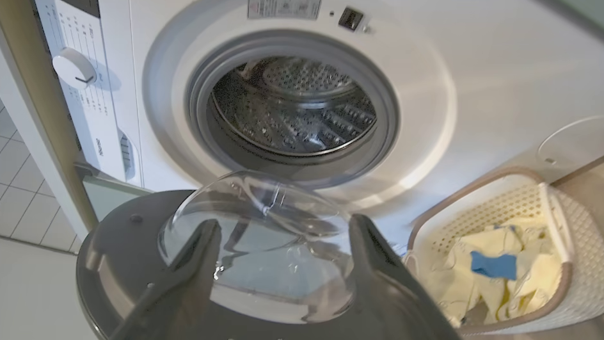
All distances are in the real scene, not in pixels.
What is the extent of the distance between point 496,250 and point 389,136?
0.265 meters

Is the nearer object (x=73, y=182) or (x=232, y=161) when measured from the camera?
(x=232, y=161)

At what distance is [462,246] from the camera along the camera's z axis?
1.901 ft

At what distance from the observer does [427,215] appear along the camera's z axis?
2.121ft

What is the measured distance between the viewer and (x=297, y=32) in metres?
0.377

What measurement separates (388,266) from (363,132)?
0.492 meters

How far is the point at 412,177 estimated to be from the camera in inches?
22.55

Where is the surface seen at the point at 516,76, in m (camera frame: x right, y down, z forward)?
(0.253, -0.110, 0.383)

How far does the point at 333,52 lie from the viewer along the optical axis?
0.392 meters

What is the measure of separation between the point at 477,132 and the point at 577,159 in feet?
0.587

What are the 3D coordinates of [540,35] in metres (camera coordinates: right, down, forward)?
(0.253, -0.142, 0.341)

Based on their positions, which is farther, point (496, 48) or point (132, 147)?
point (132, 147)

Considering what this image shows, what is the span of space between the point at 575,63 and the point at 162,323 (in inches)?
18.82

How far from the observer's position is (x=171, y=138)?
0.537 metres

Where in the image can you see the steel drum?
(294, 109)

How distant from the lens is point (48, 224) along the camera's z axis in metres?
0.945

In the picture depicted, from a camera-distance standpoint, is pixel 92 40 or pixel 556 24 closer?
pixel 556 24

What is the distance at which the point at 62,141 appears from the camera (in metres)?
0.576
